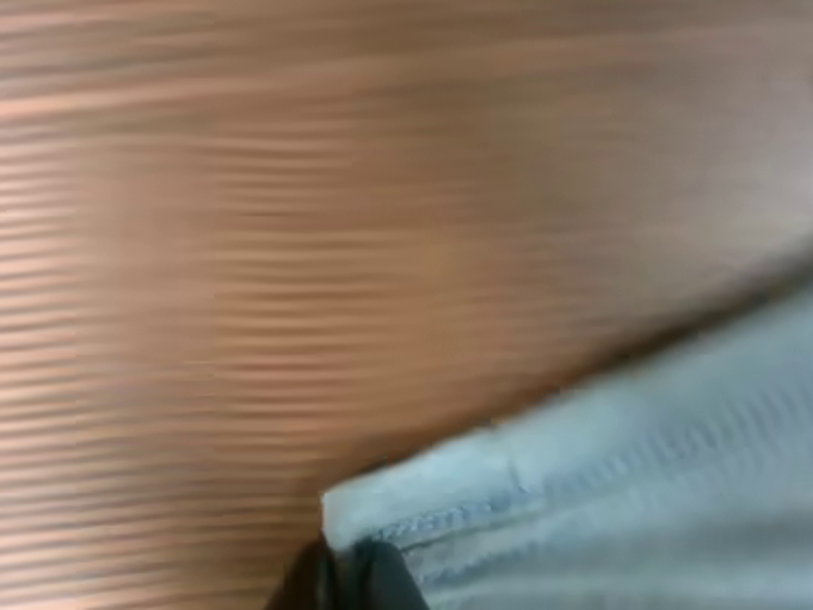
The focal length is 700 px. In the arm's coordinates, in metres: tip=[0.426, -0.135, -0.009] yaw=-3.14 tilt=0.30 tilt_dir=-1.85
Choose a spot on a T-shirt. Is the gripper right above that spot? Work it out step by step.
T-shirt: pixel (742, 505)
Where the gripper would land: (345, 573)
Offset right in the image ≈ 0.057 m
Offset up in the image ≈ 0.009 m
Image right, in the arm's axes = (cos(yaw), sin(yaw)) = (cos(-3.14), sin(-3.14)) = (-1.000, -0.002)
Image up, in the arm's axes = (-sin(yaw), cos(yaw)) = (0.002, -1.000)
Move = offset right × image right + offset up × image up = 0.057 × (-1.000, -0.002) + 0.009 × (0.002, -1.000) = (-0.057, -0.009) m
New position = tip + move = (0.426, -0.135) + (-0.057, -0.009) = (0.369, -0.144) m
Length of the move = √((-0.057)² + (-0.009)²) = 0.058 m
Lined up (within 0.02 m)? 0.058 ≥ 0.02, so no
